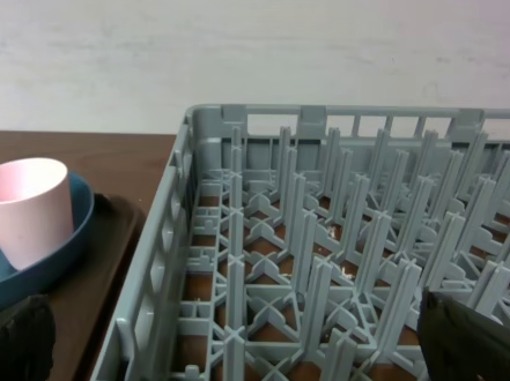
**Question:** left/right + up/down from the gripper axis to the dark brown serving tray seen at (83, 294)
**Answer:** left: 12.1 centimeters and down: 13.9 centimeters

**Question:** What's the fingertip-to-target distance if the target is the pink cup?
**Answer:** 30.2 centimeters

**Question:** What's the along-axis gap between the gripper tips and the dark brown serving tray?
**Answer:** 17.5 centimeters

